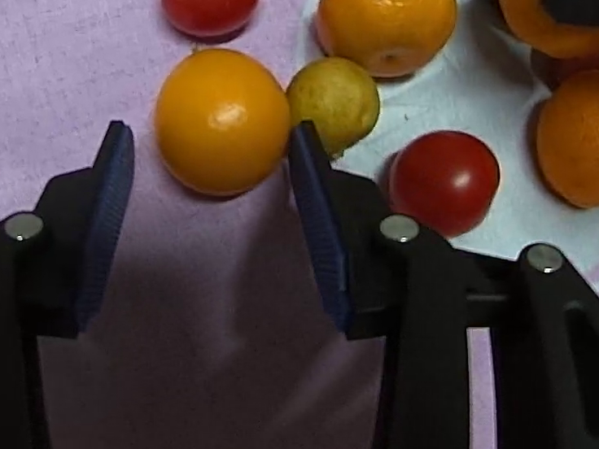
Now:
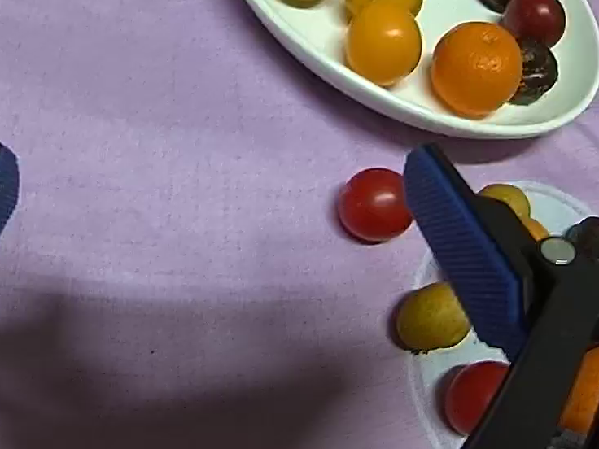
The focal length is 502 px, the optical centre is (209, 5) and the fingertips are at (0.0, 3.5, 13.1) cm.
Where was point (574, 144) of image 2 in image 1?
out of view
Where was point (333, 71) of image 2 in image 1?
out of view
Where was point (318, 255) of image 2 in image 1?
[161, 74]
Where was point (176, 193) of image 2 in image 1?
out of view
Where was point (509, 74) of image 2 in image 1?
out of view
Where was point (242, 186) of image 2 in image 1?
[49, 27]
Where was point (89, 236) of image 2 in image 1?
out of view
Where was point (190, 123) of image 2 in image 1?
out of view
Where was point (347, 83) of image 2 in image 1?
out of view
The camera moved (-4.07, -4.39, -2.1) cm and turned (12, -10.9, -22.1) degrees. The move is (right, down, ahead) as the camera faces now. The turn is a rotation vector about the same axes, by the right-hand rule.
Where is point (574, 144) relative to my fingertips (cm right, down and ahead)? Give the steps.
Match in image 1: out of view, so can't triangulate
Depth by eye ≈ 22.5 cm
Right of the camera ≈ 21.1 cm
Down from the camera ≈ 8.0 cm
Offset = (right, down, depth) - fingertips = (21.1, 8.0, 22.5) - (0.0, 3.5, 13.1) = (21.1, 4.5, 9.4) cm
Between the fingers? no
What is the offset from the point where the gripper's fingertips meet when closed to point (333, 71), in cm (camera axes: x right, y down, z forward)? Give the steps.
Match in image 1: out of view, so can't triangulate
Depth by eye ≈ 19.5 cm
Right of the camera ≈ 5.0 cm
Down from the camera ≈ 2.6 cm
Offset = (right, down, depth) - fingertips = (5.0, 2.6, 19.5) - (0.0, 3.5, 13.1) = (5.0, -0.9, 6.4) cm
Between the fingers? no
